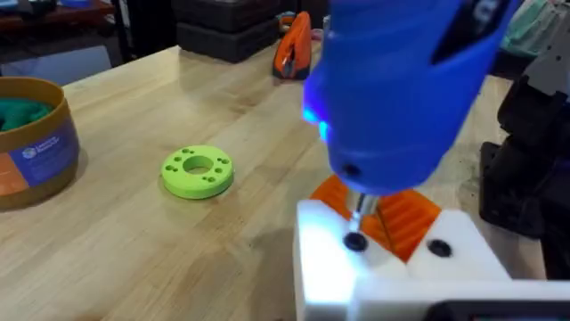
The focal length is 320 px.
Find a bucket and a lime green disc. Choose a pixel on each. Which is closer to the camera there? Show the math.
Bucket: pixel (38, 145), depth ~ 32.9 cm
Lime green disc: pixel (197, 170), depth ~ 43.0 cm
Comparison: 32.9 < 43.0
Answer: bucket
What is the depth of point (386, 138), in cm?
8.9
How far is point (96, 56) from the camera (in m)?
1.392
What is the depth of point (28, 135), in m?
0.316
